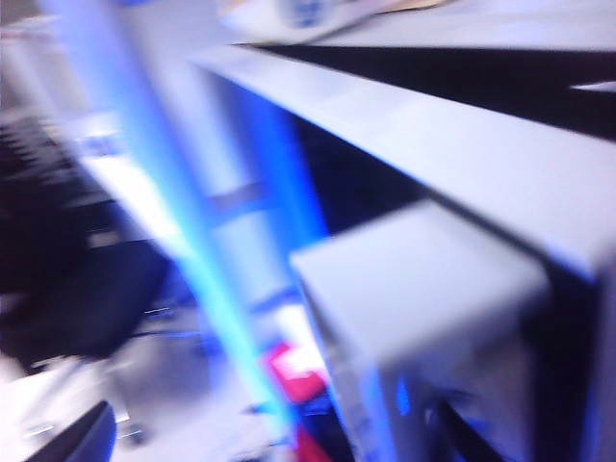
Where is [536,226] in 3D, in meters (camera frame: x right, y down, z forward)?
(0.043, -0.001, 0.084)

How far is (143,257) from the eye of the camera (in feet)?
4.49

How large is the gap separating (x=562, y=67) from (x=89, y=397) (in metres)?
1.72

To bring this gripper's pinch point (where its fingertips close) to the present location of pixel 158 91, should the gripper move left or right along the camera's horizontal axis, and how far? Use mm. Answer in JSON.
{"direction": "left", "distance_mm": 166}

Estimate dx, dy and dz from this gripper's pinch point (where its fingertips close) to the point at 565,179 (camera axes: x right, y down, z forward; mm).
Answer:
(63, -48, -2)

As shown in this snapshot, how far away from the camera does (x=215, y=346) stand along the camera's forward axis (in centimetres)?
155.1

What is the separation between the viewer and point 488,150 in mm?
111

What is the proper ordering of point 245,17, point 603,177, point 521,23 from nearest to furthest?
point 603,177 < point 521,23 < point 245,17

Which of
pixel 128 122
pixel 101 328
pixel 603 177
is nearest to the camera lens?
pixel 603 177

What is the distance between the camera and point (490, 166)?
105 mm

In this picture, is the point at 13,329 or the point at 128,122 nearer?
the point at 128,122

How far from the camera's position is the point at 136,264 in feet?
4.42

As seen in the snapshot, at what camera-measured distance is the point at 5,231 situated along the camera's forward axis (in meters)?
1.26

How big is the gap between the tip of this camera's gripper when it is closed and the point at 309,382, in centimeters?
52.7

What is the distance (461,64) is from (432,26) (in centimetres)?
5.5

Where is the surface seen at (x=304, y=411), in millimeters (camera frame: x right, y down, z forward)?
(-12, 247, 598)

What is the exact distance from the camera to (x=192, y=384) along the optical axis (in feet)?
4.70

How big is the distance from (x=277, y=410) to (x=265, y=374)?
0.06 metres

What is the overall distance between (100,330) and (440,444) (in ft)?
3.98

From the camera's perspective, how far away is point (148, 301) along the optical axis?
1283 mm

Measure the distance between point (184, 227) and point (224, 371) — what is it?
1.02 metres

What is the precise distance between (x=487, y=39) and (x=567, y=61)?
4.0cm

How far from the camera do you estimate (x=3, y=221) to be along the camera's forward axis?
125.9 centimetres

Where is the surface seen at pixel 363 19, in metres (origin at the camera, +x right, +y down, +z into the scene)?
(0.033, -0.139, 0.290)

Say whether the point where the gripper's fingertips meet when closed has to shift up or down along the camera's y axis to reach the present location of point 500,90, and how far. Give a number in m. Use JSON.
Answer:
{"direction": "up", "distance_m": 0.093}

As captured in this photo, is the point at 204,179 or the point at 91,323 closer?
the point at 204,179

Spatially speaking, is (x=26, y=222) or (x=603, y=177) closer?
(x=603, y=177)
